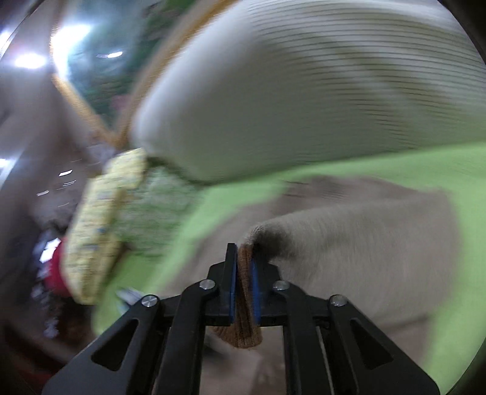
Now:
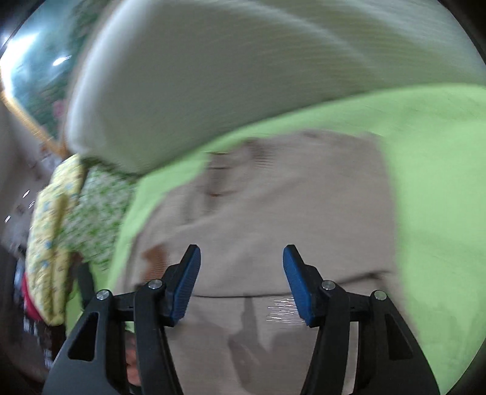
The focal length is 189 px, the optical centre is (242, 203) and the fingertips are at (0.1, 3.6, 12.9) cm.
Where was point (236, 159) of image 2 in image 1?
[310, 190]
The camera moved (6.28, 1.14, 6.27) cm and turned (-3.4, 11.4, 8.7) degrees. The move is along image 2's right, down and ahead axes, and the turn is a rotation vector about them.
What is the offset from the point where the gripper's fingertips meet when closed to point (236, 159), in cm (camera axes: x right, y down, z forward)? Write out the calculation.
Same point in image 1: (310, 190)
Lens distortion: too large to triangulate
Estimated depth ≈ 27.8 cm
Right of the camera ≈ -1.0 cm
Down from the camera ≈ -6.6 cm
From the fingertips = (right, down, depth) − fingertips = (-1.0, -6.6, 27.8) − (0.1, 3.6, 12.9) = (-1.1, -10.2, 14.9) cm
Between the fingers? no
